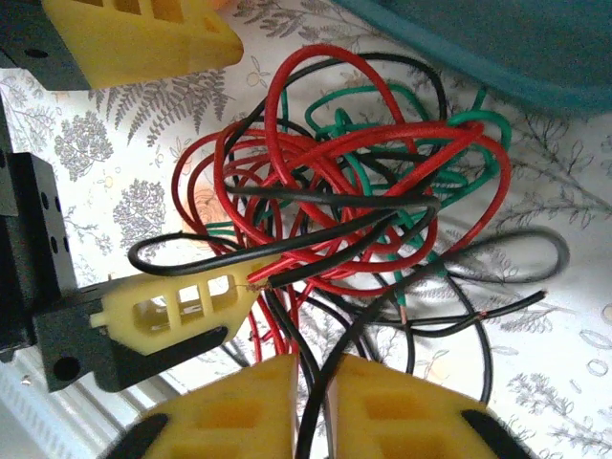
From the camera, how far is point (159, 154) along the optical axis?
0.254 m

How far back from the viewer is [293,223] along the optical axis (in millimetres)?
202

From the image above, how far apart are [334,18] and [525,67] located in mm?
96

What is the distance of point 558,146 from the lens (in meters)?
0.150

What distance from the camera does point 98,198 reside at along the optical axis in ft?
0.936

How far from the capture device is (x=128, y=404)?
10.91 inches

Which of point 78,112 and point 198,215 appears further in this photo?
point 78,112

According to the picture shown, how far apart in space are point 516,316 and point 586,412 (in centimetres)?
4.4

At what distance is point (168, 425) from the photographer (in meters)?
0.061

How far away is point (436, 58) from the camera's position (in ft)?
0.556

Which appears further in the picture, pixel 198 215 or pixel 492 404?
pixel 198 215

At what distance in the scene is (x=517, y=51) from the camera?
15.5 cm

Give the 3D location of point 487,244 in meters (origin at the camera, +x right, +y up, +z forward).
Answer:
(0.079, -0.007, 0.164)

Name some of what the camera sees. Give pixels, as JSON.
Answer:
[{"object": "black cable", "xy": [307, 416]}]

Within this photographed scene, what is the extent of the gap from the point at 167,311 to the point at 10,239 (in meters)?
0.049

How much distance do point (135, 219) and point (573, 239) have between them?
0.855ft

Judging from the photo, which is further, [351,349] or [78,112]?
[78,112]

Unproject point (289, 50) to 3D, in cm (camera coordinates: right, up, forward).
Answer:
(-1.1, 9.9, 20.5)
